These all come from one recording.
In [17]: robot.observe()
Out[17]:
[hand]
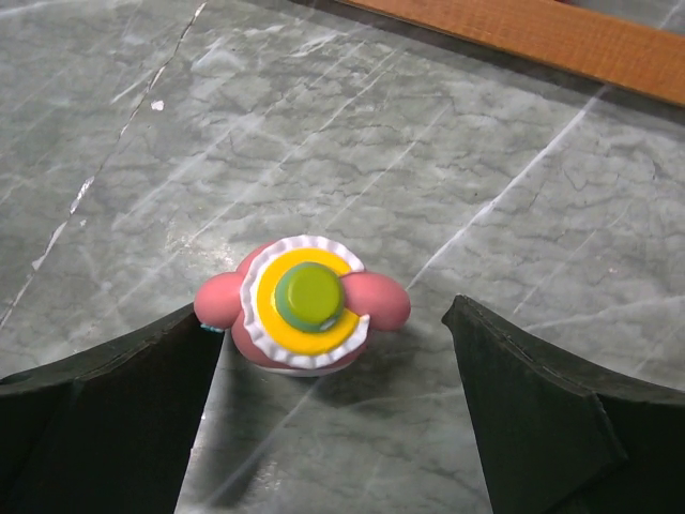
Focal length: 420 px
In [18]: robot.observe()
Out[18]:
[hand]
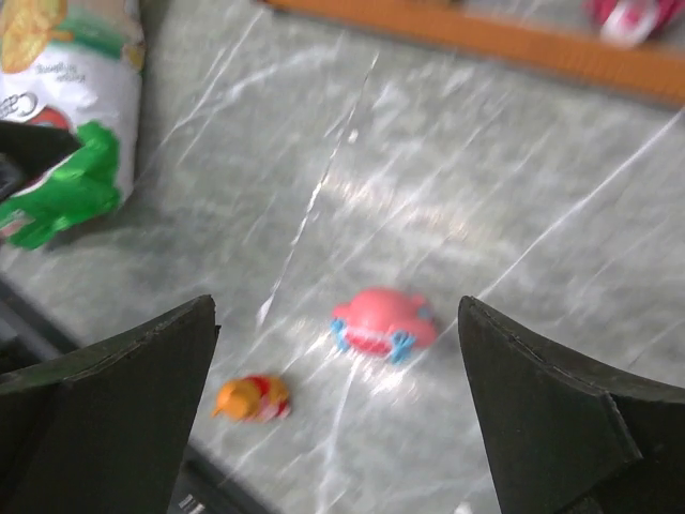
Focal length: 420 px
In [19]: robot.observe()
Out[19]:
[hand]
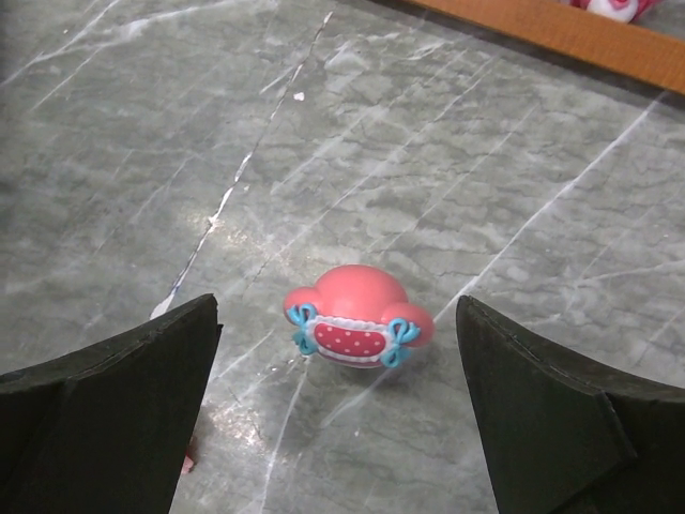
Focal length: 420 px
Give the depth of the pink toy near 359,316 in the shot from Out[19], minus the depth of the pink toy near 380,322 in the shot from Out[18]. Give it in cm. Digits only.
-6.7

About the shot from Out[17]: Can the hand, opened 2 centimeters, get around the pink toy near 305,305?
No.

